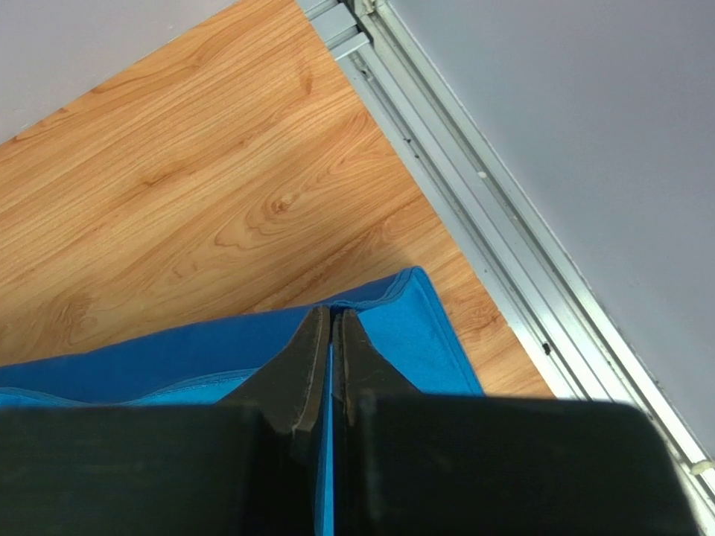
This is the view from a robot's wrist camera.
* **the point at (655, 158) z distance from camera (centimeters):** 22.0
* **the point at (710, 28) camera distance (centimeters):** 16.6
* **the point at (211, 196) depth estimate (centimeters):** 31.8
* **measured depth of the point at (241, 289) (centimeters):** 30.6
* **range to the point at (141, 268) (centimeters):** 31.2
